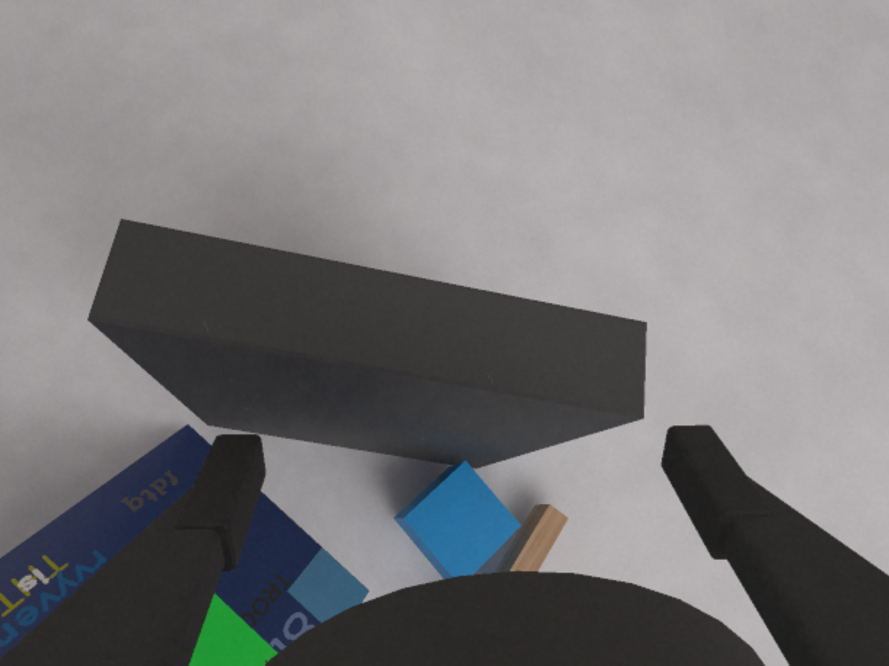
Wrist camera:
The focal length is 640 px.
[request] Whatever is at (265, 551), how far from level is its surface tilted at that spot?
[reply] about 37°
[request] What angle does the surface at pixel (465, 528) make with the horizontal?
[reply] about 0°
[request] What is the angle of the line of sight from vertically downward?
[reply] about 20°
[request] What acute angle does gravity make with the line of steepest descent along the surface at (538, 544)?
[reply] about 89°
